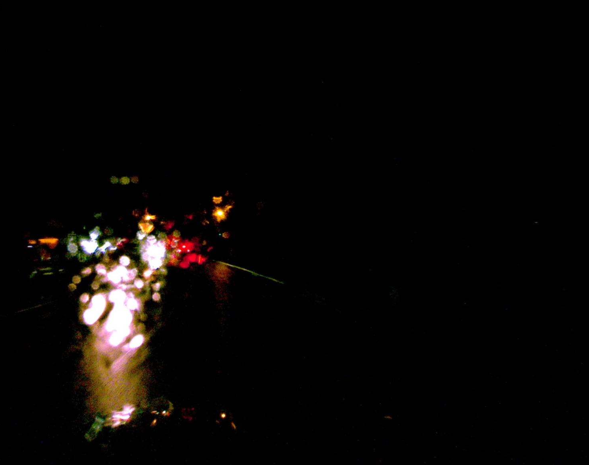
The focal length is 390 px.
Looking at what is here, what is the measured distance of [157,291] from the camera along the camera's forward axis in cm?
1582

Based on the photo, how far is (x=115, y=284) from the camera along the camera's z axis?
15302mm

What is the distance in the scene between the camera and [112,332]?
6.96m

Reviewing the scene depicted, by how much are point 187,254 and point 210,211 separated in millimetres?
8773

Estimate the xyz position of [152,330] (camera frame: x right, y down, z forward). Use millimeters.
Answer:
(-2750, 1869, 7190)

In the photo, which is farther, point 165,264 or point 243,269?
point 243,269

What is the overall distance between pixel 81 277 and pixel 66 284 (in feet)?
3.85

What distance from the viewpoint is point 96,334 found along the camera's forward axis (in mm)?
6783

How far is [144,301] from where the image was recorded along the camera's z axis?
1559 cm

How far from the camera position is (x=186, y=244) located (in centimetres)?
6905

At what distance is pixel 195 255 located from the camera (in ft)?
228

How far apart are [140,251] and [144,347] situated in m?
10.6

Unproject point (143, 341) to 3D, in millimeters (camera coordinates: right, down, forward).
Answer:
(-2579, 1842, 6319)

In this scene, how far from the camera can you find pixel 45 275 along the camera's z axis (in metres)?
24.1

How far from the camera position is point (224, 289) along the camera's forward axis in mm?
15465

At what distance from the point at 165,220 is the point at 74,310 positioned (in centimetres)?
4647

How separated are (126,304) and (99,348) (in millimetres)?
10187

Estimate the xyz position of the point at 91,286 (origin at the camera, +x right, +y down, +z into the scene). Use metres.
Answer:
(-8.95, 2.35, 16.12)

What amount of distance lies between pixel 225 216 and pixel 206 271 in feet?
34.4
